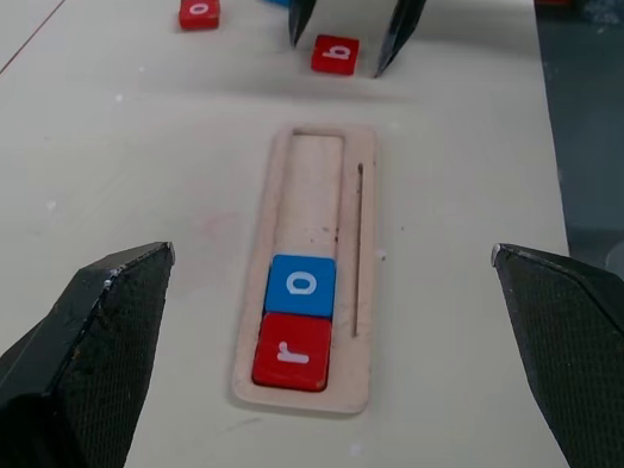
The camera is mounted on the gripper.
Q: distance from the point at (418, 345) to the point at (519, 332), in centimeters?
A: Approx. 11.9 cm.
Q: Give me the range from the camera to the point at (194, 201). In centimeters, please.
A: Approx. 24.8 cm.
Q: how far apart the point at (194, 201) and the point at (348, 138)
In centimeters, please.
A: Approx. 9.6 cm.
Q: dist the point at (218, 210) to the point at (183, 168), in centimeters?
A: Approx. 3.7 cm.
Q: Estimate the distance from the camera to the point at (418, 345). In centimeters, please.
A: Approx. 20.9 cm.
